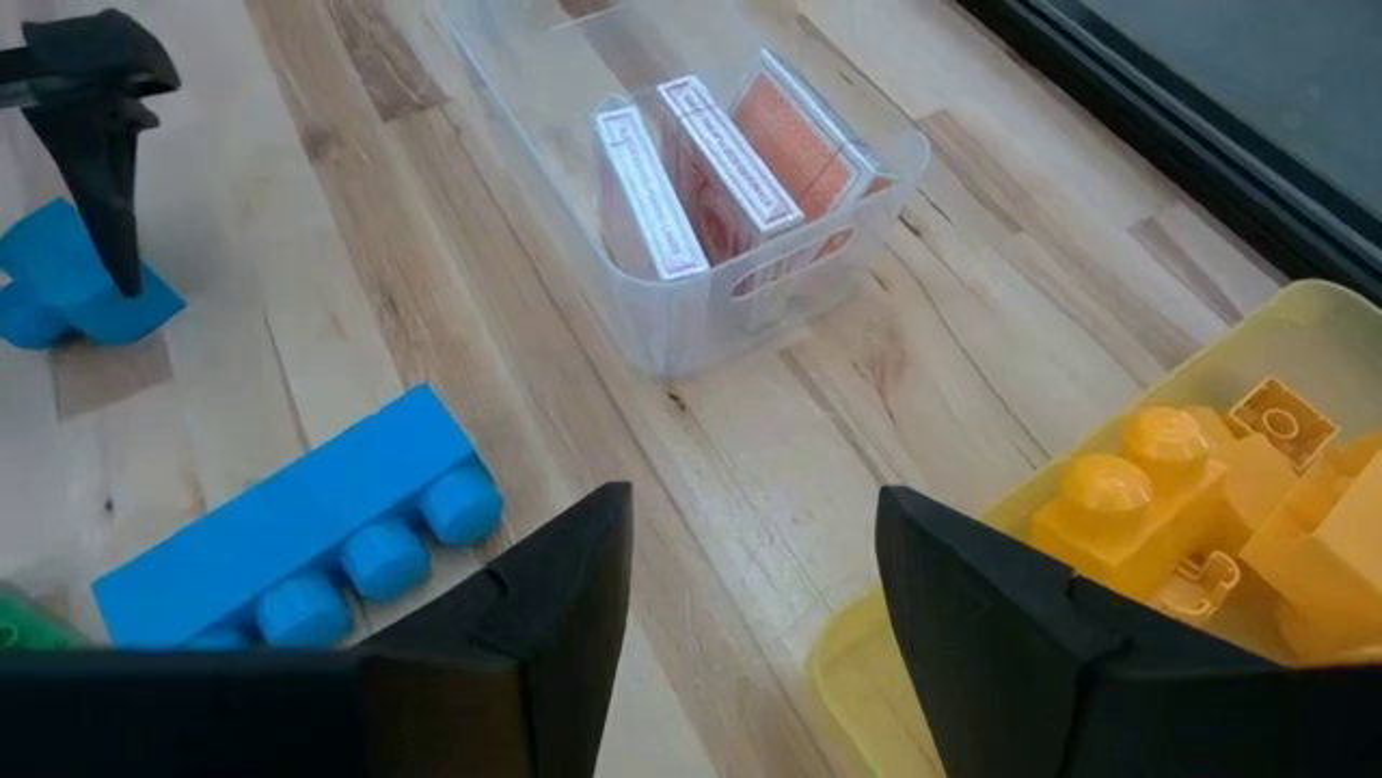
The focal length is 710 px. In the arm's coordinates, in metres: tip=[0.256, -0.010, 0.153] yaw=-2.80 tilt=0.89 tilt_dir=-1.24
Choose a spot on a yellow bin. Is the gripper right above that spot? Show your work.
Yellow bin: pixel (1307, 342)
Where the gripper would land: (718, 684)
Offset right in the image ≈ 0.233 m
Offset up in the image ≈ 0.118 m
Image right, in the arm's axes = (cos(yaw), sin(yaw)) = (cos(-2.80), sin(-2.80)) = (-0.942, -0.335)
Image up, in the arm's axes = (-sin(yaw), cos(yaw)) = (0.335, -0.942)
Move = offset right × image right + offset up × image up = 0.233 × (-0.942, -0.335) + 0.118 × (0.335, -0.942) = (-0.180, -0.189) m
New position = tip + move = (0.256, -0.010) + (-0.180, -0.189) = (0.076, -0.199) m
Length of the move = √((-0.180)² + (-0.189)²) = 0.261 m
Lined up (within 0.02 m)? 0.261 ≥ 0.02, so no
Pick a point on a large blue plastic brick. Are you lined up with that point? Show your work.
Large blue plastic brick: pixel (232, 586)
Where the gripper would land: (718, 684)
Offset right in the image ≈ -0.167 m
Offset up in the image ≈ 0.025 m
Image right, in the arm's axes = (cos(yaw), sin(yaw)) = (cos(-2.80), sin(-2.80)) = (-0.942, -0.335)
Image up, in the arm's axes = (-sin(yaw), cos(yaw)) = (0.335, -0.942)
Move = offset right × image right + offset up × image up = -0.167 × (-0.942, -0.335) + 0.025 × (0.335, -0.942) = (0.166, 0.032) m
New position = tip + move = (0.256, -0.010) + (0.166, 0.032) = (0.422, 0.022) m
Length of the move = √(0.166² + 0.032²) = 0.169 m
Lined up (within 0.02 m)? 0.169 ≥ 0.02, so no
